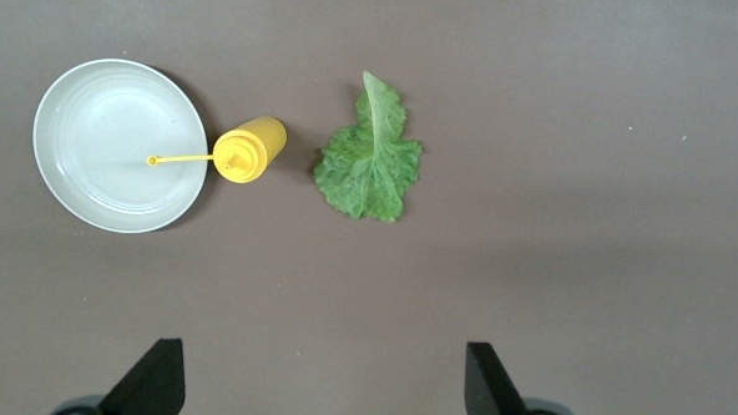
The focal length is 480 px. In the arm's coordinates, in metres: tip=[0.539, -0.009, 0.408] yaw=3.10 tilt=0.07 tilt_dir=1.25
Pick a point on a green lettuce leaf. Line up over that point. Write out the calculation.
Green lettuce leaf: at (364, 175)
Where the gripper would land: (354, 167)
Error right in the image ≈ 0.011 m
Error up in the image ≈ -0.010 m
Image right, in the arm's axes = (cos(yaw), sin(yaw)) = (cos(3.10), sin(3.10)) = (-0.999, 0.042)
Image up, in the arm's axes = (-sin(yaw), cos(yaw)) = (-0.042, -0.999)
Move = error right × image right + error up × image up = 0.011 × (-0.999, 0.042) + (-0.010) × (-0.042, -0.999) = (-0.011, 0.010) m
Target = tip + move = (0.539, -0.009) + (-0.011, 0.010) = (0.528, 0.001) m
Length of the move = √((-0.011)² + 0.010²) = 0.015 m
Lined up already (within 0.02 m)? 0.015 < 0.02, so yes
